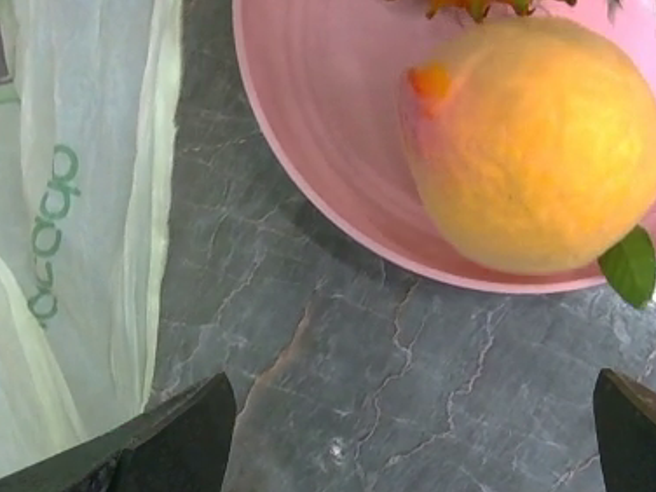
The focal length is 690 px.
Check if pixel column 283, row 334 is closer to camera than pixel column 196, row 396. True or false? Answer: false
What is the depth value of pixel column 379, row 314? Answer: 257 millimeters
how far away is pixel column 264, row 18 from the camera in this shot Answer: 256 millimeters
